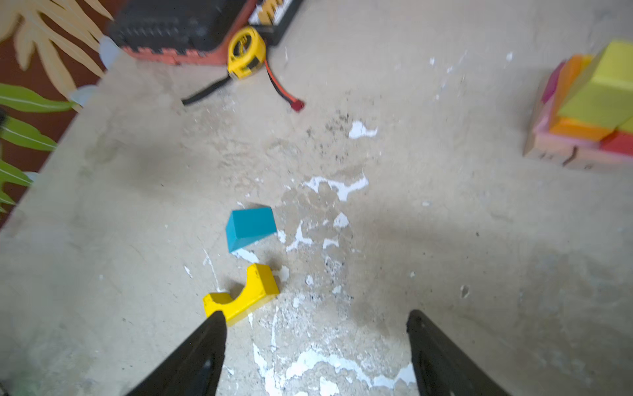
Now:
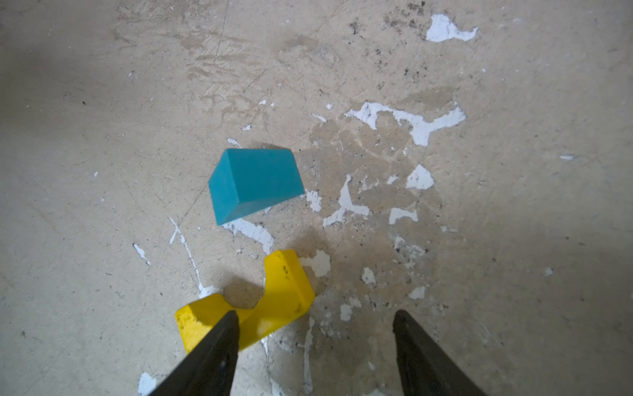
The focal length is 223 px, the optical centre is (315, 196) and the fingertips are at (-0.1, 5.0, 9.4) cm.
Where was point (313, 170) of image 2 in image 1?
[282, 218]
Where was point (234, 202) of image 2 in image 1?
[234, 238]
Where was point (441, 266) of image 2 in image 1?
[350, 273]
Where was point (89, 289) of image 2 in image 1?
[159, 293]
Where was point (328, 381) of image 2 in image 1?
[284, 344]
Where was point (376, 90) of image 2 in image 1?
[319, 169]
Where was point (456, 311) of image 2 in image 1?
[358, 300]
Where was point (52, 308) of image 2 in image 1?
[139, 304]
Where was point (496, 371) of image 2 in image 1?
[379, 336]
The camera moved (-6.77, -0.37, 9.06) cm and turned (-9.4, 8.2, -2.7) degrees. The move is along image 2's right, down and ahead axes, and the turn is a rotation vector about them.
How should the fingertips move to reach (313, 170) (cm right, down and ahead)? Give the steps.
Match in image 1: (282, 218)
Lens distortion: small
Without the rotation = (282, 218) rotated by (9.4, -8.2, 2.7) degrees = (248, 179)
Parallax in x = 248 - 313 = -65 px
Pixels from centre = 248 - 315 = -67 px
Depth = (focal length × move right - pixels from centre × move ahead) / parallax = (223 × (-6.77) - (-67) × 9.06) / (-65) = (-1509.71 - (-607.02)) / (-65) = -902.69 / (-65) = 13.9 cm
Right of the camera = (x - centre x) × depth / focal length = (313 - 315) × 13.9 / 223 = -0.1 cm
Down from the camera = (y - centre y) × depth / focal length = (170 - 196) × 13.9 / 223 = -1.6 cm
Offset = (right, down, depth) - fingertips = (-0.1, -1.6, 13.9) - (-0.1, 5.0, 9.4) = (0.0, -6.6, 4.5) cm
If I closed now, would that point be between the fingertips? no
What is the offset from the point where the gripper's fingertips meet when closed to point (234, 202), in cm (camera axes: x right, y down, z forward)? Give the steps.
Match in image 1: (234, 238)
Lens distortion: small
Without the rotation = (234, 238) rotated by (9.4, -8.2, 2.7) degrees = (196, 198)
Parallax in x = 196 - 234 = -38 px
Pixels from centre = 196 - 315 = -119 px
Depth = (focal length × move right - pixels from centre × move ahead) / parallax = (223 × (-6.77) - (-119) × 9.06) / (-38) = (-1509.71 - (-1078.14)) / (-38) = -431.57 / (-38) = 11.4 cm
Right of the camera = (x - centre x) × depth / focal length = (234 - 315) × 11.4 / 223 = -4.1 cm
Down from the camera = (y - centre y) × depth / focal length = (202 - 196) × 11.4 / 223 = 0.3 cm
Offset = (right, down, depth) - fingertips = (-4.1, 0.3, 11.4) - (-0.1, 5.0, 9.4) = (-4.0, -4.7, 2.0) cm
If I closed now, would that point be between the fingertips? no
